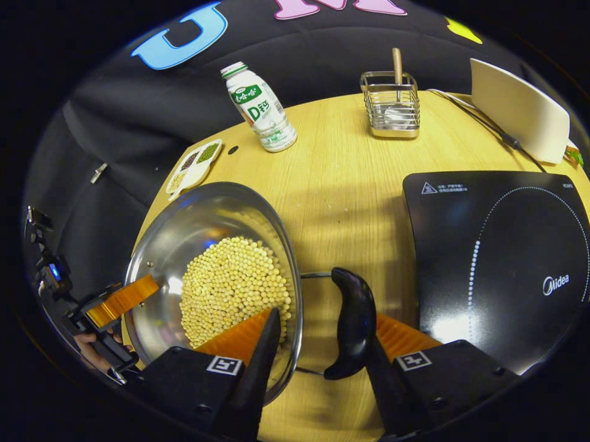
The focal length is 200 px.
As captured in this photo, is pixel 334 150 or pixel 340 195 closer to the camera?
pixel 340 195

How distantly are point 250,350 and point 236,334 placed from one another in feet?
0.074

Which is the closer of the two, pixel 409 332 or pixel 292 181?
pixel 409 332

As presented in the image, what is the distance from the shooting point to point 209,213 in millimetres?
222

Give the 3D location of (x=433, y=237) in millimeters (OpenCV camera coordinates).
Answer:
(98, 13, 114)

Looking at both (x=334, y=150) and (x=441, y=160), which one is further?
(x=334, y=150)

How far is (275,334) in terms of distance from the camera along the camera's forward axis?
10.8cm

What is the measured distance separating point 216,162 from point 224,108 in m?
0.339

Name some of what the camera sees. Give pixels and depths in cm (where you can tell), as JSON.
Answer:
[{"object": "black induction cooktop", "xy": [503, 258]}, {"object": "wire rack", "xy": [390, 104]}, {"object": "white drink bottle", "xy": [260, 107], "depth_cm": 25.6}]

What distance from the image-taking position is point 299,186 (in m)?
0.269

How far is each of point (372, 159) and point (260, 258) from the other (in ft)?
0.676

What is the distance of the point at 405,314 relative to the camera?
13.8cm

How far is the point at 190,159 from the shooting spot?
495mm

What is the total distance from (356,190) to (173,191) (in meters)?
0.444

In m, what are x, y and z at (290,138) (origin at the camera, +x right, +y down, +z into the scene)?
(-0.011, -0.167, 0.322)

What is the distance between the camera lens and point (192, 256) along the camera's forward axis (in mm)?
242

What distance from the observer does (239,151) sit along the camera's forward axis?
409 millimetres

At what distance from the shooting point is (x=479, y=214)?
0.334 ft
